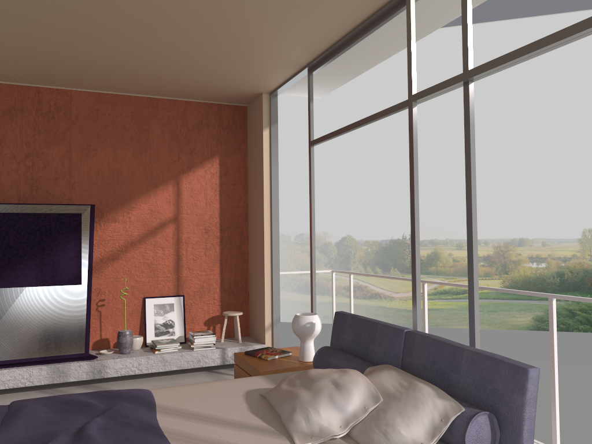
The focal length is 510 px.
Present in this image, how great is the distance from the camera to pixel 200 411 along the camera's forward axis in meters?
2.69

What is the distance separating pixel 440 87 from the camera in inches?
125

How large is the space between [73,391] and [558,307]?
65.0 feet

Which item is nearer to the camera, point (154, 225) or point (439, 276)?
point (154, 225)

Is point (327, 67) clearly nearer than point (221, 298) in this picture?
Yes

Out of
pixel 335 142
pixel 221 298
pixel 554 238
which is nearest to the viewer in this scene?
pixel 221 298

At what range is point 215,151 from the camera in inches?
247

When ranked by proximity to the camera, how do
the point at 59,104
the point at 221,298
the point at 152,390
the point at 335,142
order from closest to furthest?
1. the point at 152,390
2. the point at 59,104
3. the point at 221,298
4. the point at 335,142

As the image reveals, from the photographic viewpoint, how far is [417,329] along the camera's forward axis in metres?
3.39

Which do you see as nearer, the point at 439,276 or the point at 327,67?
the point at 327,67

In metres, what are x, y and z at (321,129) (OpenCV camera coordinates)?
(1.14, -4.20, 23.20)

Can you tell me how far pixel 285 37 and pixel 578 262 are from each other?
19609mm

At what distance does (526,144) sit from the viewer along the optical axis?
20.8m

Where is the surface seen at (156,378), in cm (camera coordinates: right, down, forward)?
(-149, 167, 546)

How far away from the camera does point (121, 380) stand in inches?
213

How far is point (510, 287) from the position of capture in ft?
68.2

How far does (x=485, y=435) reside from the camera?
2066 mm

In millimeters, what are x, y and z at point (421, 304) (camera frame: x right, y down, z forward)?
(5336, 3496, 21756)

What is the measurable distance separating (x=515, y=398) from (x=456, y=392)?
0.34 metres

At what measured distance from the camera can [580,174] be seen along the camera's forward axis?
2018cm

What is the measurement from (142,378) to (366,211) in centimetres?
1782

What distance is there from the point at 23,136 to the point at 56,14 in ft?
6.84

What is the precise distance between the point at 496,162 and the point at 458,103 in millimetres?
2957
